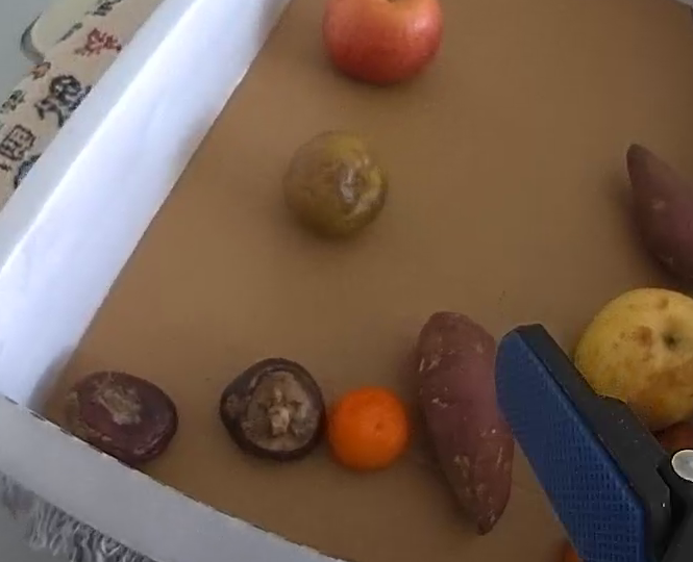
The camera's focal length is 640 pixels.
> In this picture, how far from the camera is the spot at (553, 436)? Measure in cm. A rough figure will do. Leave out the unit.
9
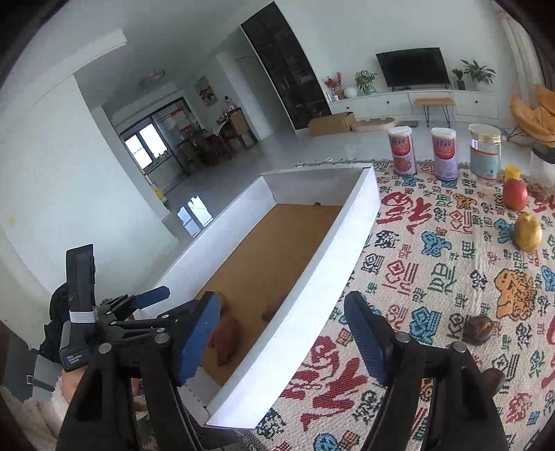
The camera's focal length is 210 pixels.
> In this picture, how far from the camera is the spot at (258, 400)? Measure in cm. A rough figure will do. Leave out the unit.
20
